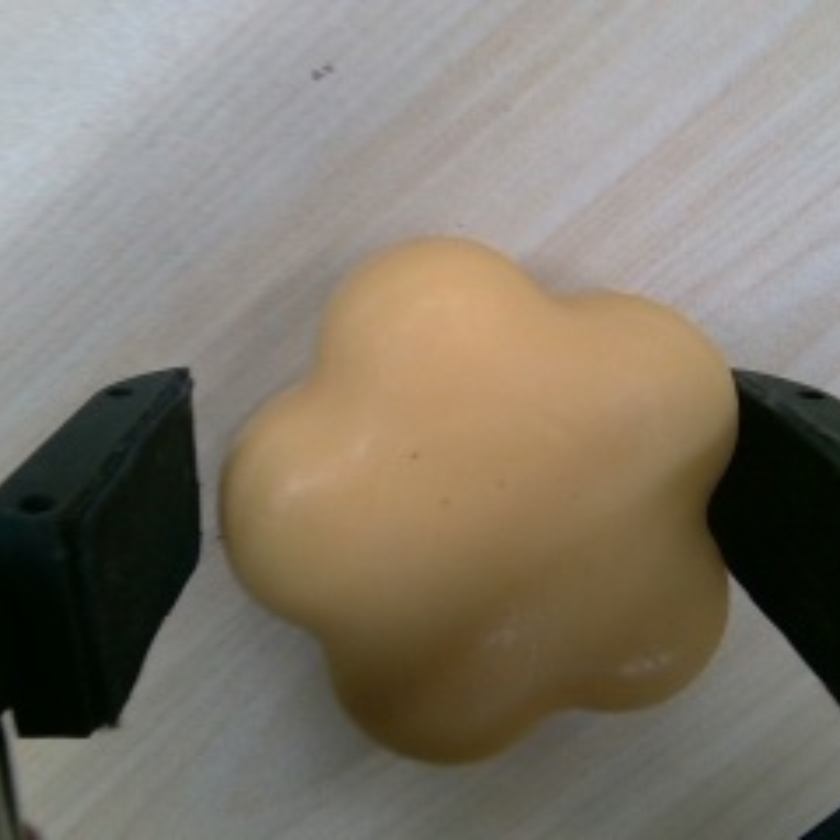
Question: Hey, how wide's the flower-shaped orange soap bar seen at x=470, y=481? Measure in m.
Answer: ~0.057m

